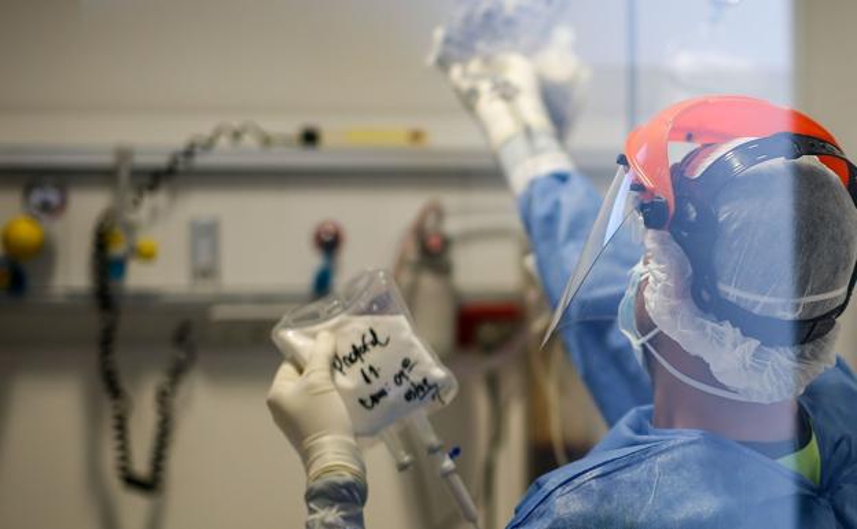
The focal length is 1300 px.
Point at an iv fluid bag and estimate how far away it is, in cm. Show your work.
Position in the image: (371, 353)
Edges: (313, 302), (433, 410)
Span in pixels = √((433 − 313)² + (410 − 302)²) = 161 px
Actual span ≈ 18.3 cm
Distance from the camera = focal length × actual span / span in pixels = 1300 × 18.3 / 161 = 147.8 cm
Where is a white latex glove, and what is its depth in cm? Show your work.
Position in the image: (316, 415)
Edges: (316, 337), (334, 473)
Span in pixels = √((334 − 316)² + (473 − 337)²) = 137 px
Actual span ≈ 15.0 cm
Distance from the camera = focal length × actual span / span in pixels = 1300 × 15.0 / 137 = 142.3 cm
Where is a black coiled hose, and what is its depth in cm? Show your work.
Position in the image: (183, 330)
Edges: (122, 481), (216, 127)
Span in pixels = √((216 − 122)² + (481 − 127)²) = 366 px
Actual span ≈ 65.5 cm
Distance from the camera = focal length × actual span / span in pixels = 1300 × 65.5 / 366 = 232.7 cm
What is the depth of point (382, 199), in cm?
247.8
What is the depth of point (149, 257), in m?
2.335
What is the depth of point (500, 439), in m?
2.364
